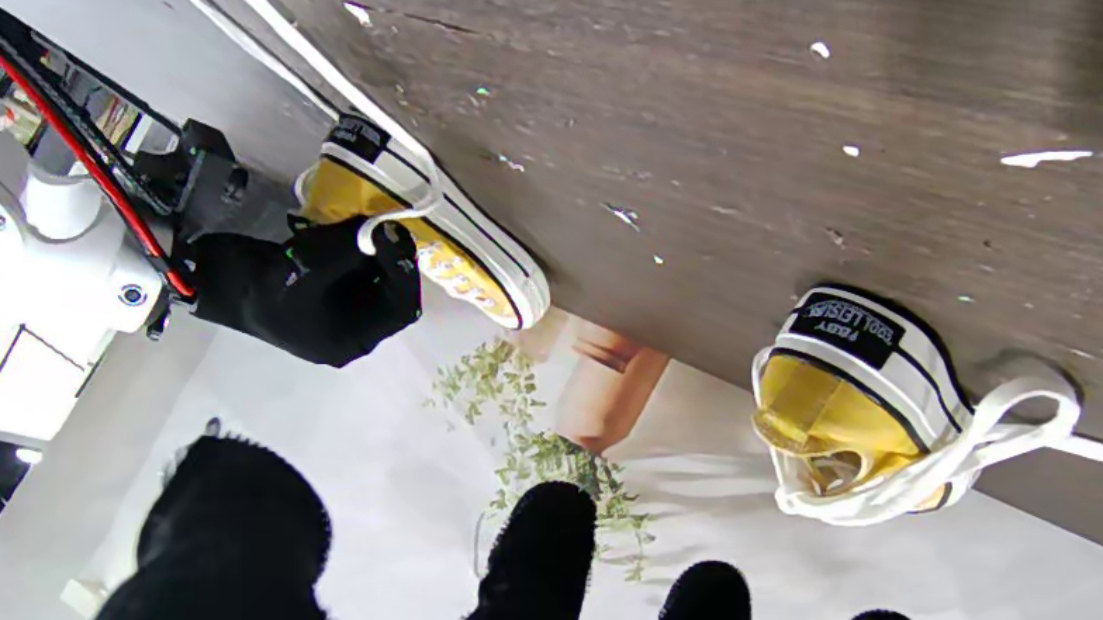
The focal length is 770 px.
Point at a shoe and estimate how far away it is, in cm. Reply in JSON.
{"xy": [362, 183], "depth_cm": 44.5}
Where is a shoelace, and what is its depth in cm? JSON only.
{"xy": [957, 457], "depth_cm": 29.8}
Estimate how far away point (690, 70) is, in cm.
21.3
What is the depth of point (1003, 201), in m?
0.192
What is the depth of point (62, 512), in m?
0.918
